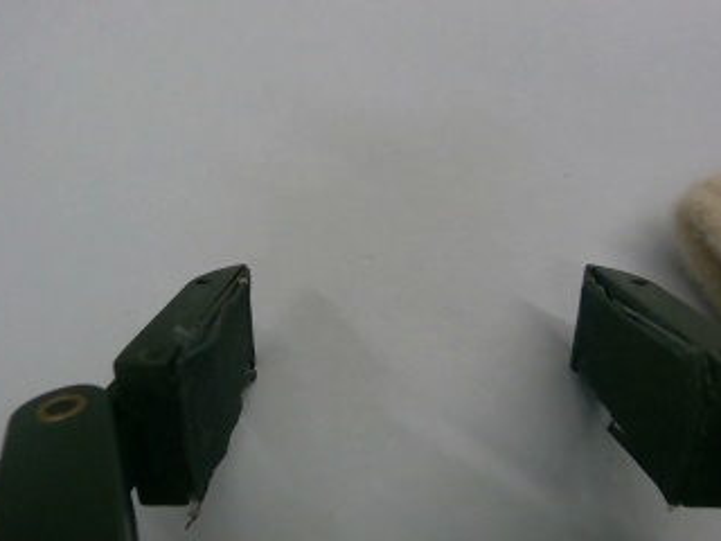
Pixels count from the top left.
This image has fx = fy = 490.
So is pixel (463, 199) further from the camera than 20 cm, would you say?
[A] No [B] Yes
[A] No

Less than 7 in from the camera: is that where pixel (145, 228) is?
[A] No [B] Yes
[B] Yes

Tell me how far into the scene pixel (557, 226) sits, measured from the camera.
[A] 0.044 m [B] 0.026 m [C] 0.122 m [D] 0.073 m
[C] 0.122 m

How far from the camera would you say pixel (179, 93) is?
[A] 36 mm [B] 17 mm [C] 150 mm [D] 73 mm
[C] 150 mm

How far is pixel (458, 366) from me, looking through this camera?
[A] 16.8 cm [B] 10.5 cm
[B] 10.5 cm

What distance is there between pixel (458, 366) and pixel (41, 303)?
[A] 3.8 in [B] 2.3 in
[A] 3.8 in

